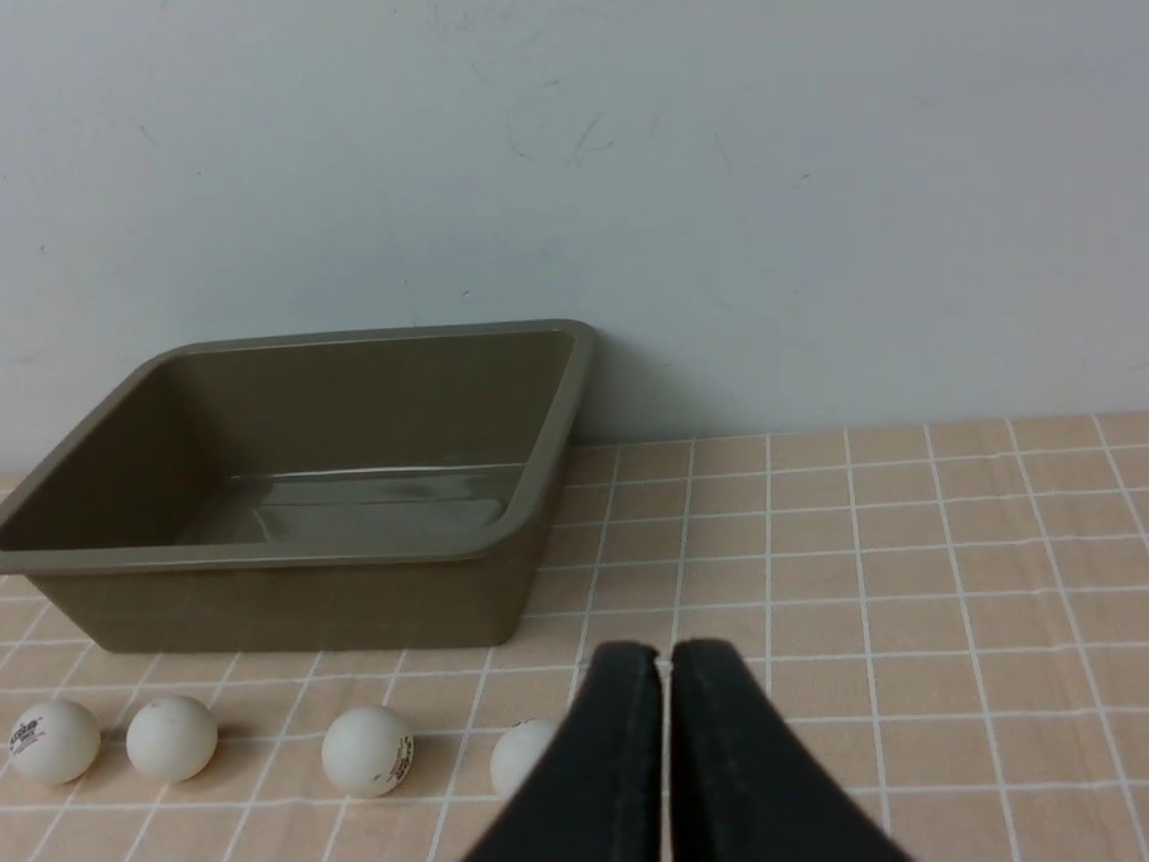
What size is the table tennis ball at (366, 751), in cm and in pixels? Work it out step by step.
Physical span ≈ 3.9 cm
Endpoints: (322, 751), (413, 751)
Span in pixels = 413 - 322 = 91 px
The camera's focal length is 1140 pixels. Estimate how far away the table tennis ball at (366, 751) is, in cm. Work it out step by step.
Depth = focal length × physical span / span in pixels = 1140 × 3.9 / 91 = 48.9 cm
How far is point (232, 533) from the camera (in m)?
0.718
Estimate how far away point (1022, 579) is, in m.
0.573
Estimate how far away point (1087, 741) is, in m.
0.484
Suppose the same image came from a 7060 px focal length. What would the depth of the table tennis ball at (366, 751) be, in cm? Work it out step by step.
Depth = focal length × physical span / span in pixels = 7060 × 3.9 / 91 = 302.6 cm
